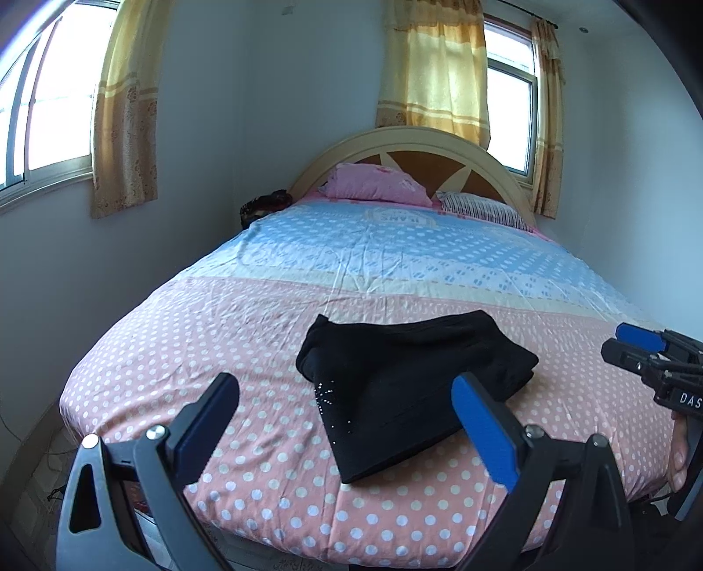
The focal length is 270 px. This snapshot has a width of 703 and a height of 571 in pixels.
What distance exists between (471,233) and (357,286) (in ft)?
2.51

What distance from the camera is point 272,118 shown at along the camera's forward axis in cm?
160.3

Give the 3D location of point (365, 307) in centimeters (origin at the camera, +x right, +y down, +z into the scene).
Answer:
(3.6, 1.1, 44.5)

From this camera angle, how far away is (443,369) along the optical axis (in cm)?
28.0

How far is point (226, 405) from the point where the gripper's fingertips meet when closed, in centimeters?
5.9

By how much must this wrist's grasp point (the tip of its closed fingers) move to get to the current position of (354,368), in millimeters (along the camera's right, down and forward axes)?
(12, 38, 155)

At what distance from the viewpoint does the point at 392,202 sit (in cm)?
138.9

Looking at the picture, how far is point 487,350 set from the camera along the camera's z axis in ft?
0.99

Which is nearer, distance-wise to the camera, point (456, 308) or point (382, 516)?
point (382, 516)

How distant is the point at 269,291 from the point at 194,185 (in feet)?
4.55

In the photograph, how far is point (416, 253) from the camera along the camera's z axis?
2.329 ft

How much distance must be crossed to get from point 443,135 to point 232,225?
169.3 centimetres

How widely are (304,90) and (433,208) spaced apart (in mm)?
1267

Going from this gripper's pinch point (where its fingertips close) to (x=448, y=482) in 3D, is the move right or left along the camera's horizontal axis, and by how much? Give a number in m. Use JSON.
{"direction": "right", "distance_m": 0.093}

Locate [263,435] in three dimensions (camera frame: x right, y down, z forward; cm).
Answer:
(-7.5, 12.7, 22.4)

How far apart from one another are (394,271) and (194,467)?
552 millimetres

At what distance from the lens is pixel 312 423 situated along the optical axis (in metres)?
0.24

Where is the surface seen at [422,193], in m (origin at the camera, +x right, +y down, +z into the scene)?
(0.447, -0.610, 1.403)

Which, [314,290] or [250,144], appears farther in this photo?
[250,144]

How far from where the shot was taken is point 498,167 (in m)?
1.53

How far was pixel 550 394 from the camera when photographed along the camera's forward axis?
0.883 feet

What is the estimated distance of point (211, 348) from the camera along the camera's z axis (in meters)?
0.32

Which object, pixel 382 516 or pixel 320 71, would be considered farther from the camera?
pixel 320 71

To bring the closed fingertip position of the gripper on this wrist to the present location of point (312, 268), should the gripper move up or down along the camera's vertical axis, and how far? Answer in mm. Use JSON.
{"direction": "up", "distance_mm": 104}

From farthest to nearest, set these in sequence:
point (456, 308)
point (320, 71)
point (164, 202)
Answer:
point (320, 71) > point (164, 202) > point (456, 308)

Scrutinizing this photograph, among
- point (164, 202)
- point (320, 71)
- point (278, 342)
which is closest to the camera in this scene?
point (278, 342)

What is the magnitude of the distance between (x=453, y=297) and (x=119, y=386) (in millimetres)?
563
